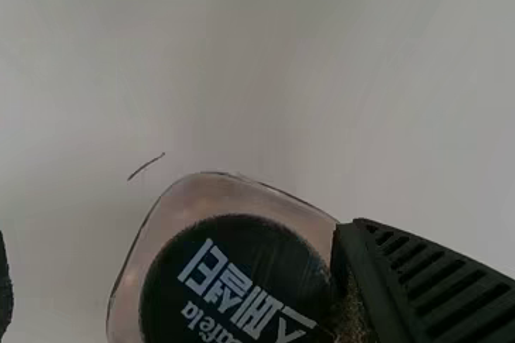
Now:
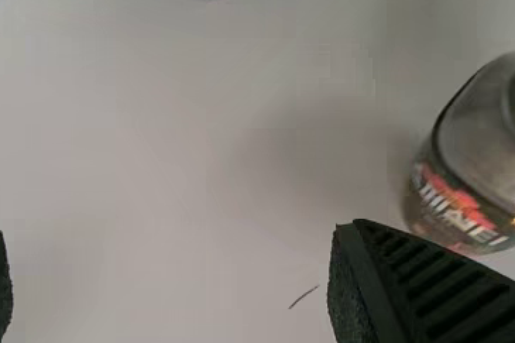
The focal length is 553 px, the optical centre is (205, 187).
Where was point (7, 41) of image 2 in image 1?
out of view
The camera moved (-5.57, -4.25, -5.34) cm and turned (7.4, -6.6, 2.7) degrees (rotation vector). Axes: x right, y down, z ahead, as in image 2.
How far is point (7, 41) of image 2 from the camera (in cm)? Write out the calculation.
Same point in image 1: out of view, so can't triangulate
Depth by eye: about 40.6 cm
